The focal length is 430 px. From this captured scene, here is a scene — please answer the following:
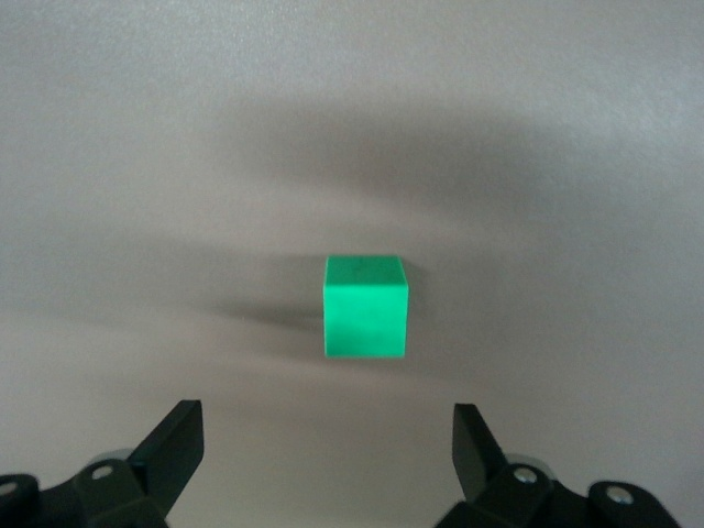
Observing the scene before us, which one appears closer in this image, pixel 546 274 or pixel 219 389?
pixel 546 274

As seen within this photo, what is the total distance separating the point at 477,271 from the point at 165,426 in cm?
14.9

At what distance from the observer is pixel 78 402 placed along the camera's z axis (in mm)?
243

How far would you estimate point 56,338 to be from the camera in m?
0.226

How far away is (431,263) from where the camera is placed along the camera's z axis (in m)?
0.207

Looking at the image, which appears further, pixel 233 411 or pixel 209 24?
pixel 233 411

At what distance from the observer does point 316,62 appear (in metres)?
0.172

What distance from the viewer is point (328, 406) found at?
24.2 cm

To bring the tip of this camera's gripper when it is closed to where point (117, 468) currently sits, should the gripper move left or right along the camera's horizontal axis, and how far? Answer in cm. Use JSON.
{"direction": "left", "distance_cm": 5.0}

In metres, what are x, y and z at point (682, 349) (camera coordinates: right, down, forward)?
(0.174, 0.043, 0.225)

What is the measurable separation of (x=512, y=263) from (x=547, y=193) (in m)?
0.036

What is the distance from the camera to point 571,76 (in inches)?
6.82

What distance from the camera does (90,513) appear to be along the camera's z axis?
0.287 feet

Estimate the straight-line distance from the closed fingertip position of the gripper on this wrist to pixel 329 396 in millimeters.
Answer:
76

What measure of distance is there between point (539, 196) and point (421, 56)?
0.265ft

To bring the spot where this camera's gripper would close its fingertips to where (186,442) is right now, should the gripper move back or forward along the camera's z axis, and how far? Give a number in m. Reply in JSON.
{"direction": "back", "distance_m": 0.028}

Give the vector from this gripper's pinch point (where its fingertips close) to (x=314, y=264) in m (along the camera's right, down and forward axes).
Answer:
(-0.010, -0.064, 0.043)

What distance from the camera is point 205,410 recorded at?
0.244 meters

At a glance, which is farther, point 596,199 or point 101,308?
point 101,308

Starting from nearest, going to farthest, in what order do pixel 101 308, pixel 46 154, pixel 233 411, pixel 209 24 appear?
pixel 209 24 < pixel 46 154 < pixel 101 308 < pixel 233 411

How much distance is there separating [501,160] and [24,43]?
0.202 meters

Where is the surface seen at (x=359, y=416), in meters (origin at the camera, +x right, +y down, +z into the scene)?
(0.002, 0.085, 0.245)

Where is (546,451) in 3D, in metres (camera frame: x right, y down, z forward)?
(0.115, 0.110, 0.255)

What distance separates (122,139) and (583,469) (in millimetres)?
311

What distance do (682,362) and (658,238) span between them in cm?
7.8

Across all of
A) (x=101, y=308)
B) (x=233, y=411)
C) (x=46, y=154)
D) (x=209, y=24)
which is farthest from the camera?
(x=233, y=411)

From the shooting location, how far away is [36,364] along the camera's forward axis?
23.3cm
